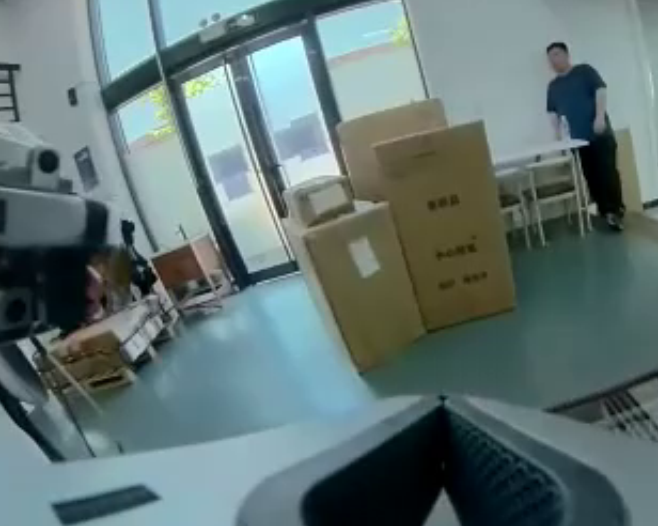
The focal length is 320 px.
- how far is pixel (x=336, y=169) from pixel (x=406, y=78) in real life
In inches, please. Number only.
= 46.8
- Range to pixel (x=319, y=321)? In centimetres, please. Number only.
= 255.0
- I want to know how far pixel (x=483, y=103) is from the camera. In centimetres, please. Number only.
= 259.9
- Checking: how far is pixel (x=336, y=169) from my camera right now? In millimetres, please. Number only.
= 3394
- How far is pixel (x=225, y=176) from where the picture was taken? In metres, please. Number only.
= 3.687
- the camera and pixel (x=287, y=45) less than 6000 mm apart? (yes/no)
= Yes.
